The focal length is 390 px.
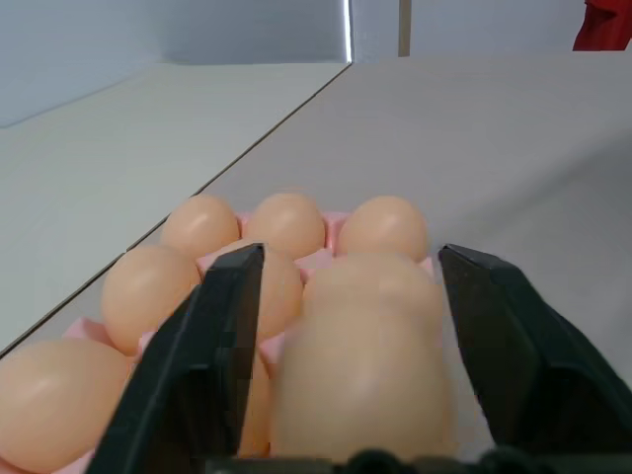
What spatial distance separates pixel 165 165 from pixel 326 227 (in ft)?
0.718

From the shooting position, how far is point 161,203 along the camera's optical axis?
288mm

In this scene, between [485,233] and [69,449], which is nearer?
[69,449]

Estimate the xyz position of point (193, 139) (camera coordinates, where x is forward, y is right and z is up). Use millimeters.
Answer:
(392, -124, 101)

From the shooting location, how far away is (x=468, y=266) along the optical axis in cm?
8.9

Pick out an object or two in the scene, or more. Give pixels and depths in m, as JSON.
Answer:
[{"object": "egg", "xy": [360, 370], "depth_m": 0.086}]

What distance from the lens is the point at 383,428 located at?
80 millimetres

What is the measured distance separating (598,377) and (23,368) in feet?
0.475

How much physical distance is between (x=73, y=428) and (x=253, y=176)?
0.228m

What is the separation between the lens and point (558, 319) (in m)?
0.068

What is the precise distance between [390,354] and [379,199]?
0.102 metres

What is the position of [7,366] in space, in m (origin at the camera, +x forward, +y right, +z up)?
(0.117, -0.094, -0.039)

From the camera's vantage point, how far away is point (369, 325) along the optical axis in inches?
3.78

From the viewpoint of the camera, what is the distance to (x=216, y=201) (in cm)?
20.0

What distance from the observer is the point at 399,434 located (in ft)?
0.264

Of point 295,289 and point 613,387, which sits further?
point 295,289

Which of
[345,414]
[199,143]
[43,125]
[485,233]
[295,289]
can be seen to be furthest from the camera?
[43,125]

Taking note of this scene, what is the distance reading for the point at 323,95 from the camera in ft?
1.542
